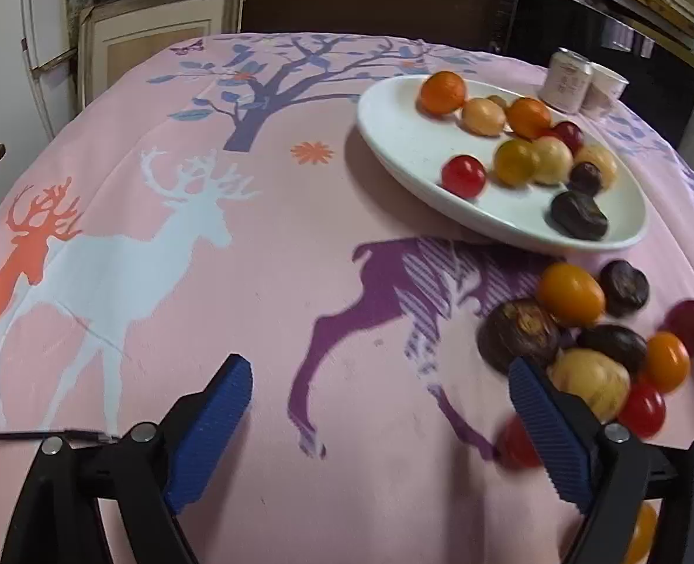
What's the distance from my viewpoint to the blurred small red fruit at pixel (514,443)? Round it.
12 cm.
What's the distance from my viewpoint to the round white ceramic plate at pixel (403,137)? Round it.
27 cm.
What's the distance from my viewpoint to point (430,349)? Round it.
17 cm.
